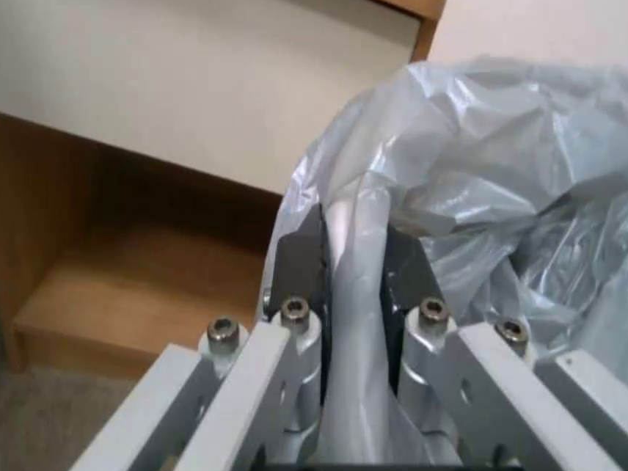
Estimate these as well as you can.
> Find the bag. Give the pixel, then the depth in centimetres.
(x=535, y=183), 15.1 centimetres
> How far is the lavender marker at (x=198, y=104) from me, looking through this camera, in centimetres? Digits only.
Not in frame
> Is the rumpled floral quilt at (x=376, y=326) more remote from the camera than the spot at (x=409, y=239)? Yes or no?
Rumpled floral quilt not found
